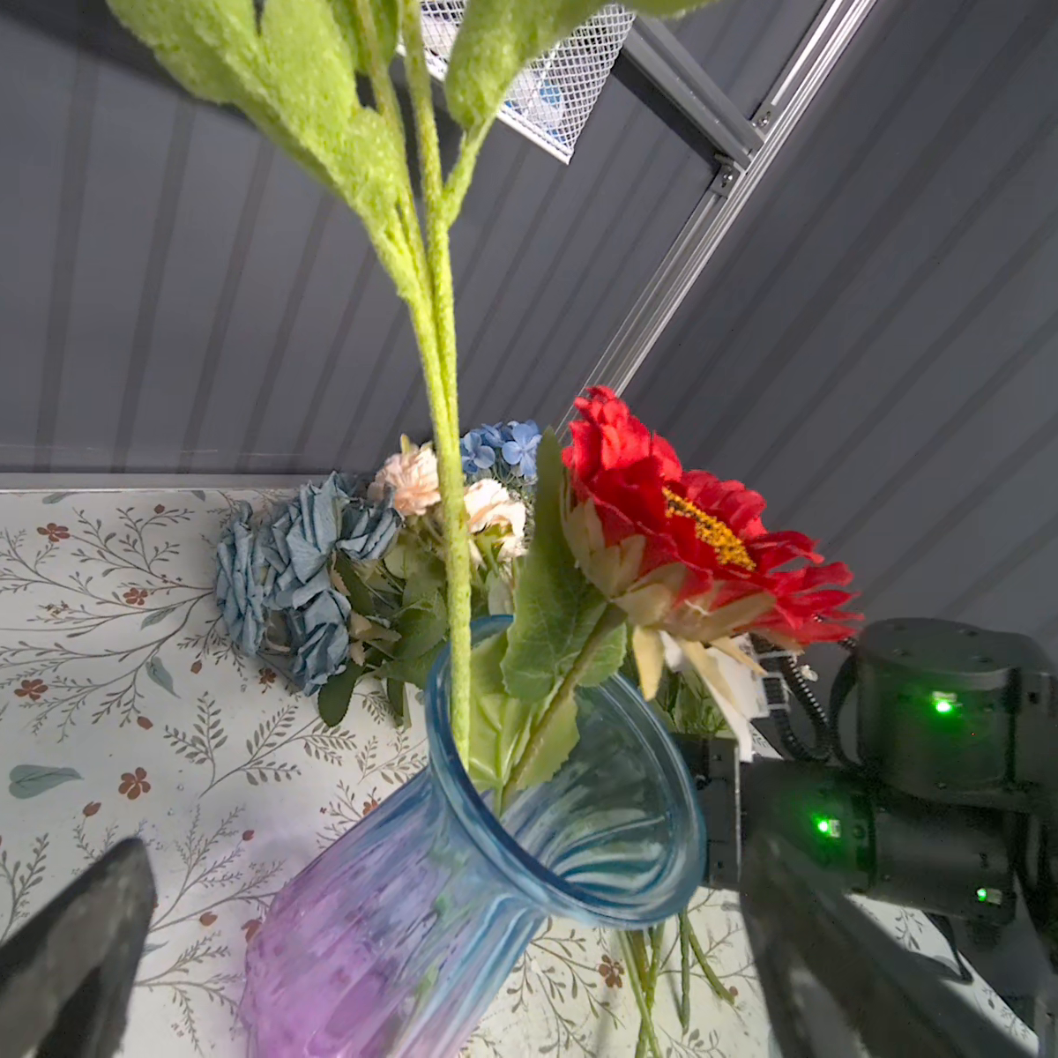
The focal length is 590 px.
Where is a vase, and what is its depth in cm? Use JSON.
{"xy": [392, 938], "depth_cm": 20.6}
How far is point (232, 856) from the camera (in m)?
0.33
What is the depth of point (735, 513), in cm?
18.1
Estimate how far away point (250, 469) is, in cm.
60.8
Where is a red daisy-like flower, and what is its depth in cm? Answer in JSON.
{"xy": [674, 548], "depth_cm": 14.0}
